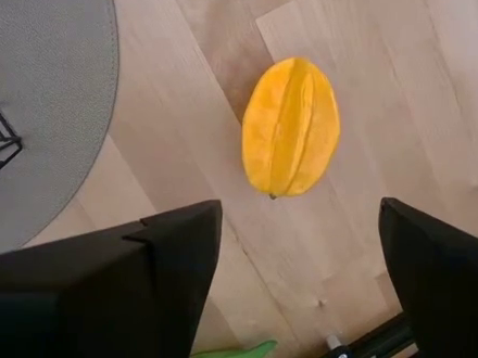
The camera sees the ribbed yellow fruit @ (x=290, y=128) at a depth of 24 centimetres.
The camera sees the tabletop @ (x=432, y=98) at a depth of 32 centimetres.
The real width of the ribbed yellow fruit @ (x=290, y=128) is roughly 7 centimetres.
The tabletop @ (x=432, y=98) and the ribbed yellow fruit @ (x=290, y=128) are 16 centimetres apart.
